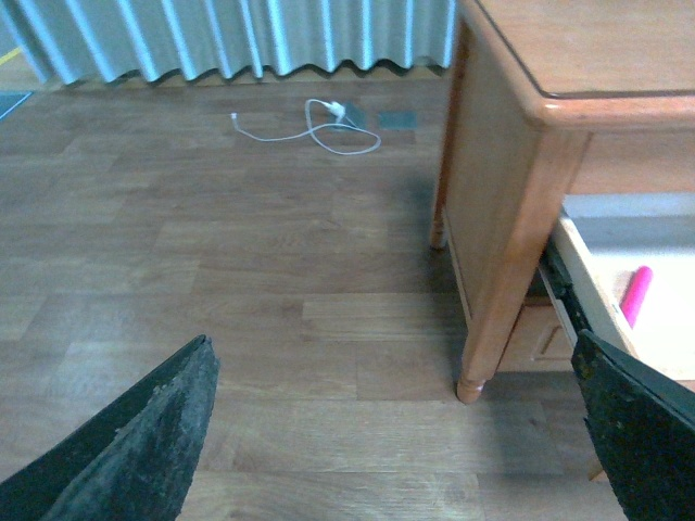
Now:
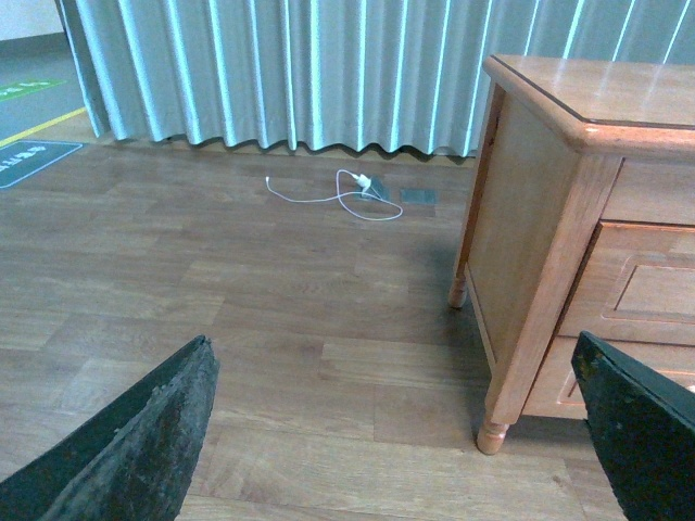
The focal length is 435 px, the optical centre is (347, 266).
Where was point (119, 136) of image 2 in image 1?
[67, 79]
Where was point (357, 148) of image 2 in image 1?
[328, 68]
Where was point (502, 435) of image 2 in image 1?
[480, 388]
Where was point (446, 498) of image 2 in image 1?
[428, 451]
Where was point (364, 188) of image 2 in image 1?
[338, 117]
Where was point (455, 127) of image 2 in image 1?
[434, 33]
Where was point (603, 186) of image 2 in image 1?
[567, 163]
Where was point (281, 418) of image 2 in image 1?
[266, 385]
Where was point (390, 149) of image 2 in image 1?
[364, 65]
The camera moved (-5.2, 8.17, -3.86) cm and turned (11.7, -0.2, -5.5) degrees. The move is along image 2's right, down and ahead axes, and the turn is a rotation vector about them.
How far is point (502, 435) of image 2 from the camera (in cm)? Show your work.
Same point in image 1: (480, 388)
Lens distortion: small
Without the rotation = (480, 388) rotated by (-11.7, 0.2, 5.5) degrees = (475, 505)
Parallax in y = 505 − 435 = 70 px
Pixels from centre = 505 − 266 = 239 px
Depth = (focal length × move down − pixels from centre × move ahead) ÷ parallax = (435 × 8.17 − 239 × (-3.86)) ÷ 70 = (3553.95 − (-922.54)) ÷ 70 = 4476.49 ÷ 70 = 63.9 cm
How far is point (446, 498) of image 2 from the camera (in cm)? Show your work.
Same point in image 1: (428, 451)
Lens distortion: small
Without the rotation = (428, 451) rotated by (-11.7, 0.2, 5.5) degrees = (415, 576)
Parallax in y = 576 − 498 = 78 px
Pixels from centre = 576 − 266 = 310 px
Depth = (focal length × move down − pixels from centre × move ahead) ÷ parallax = (435 × 8.17 − 310 × (-3.86)) ÷ 78 = (3553.95 − (-1196.6)) ÷ 78 = 4750.55 ÷ 78 = 60.9 cm
